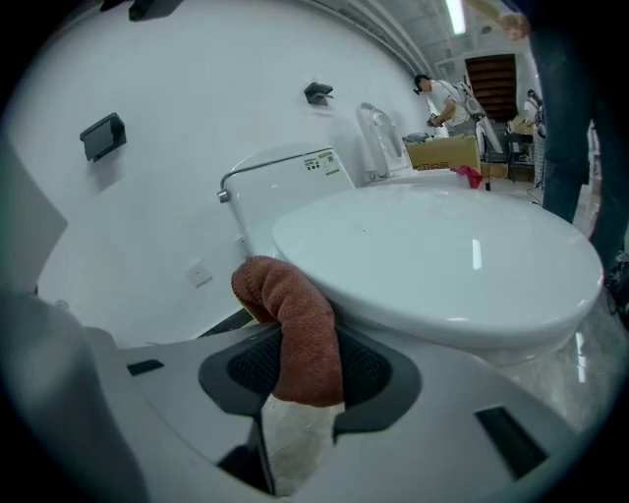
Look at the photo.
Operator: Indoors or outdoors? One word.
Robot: Indoors
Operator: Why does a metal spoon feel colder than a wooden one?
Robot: Metal conducts heat away from your hand faster than wood does.
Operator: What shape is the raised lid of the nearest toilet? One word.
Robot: Closed
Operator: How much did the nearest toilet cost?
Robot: The photo can't show what the toilet cost.
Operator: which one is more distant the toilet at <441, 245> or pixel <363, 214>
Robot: pixel <363, 214>
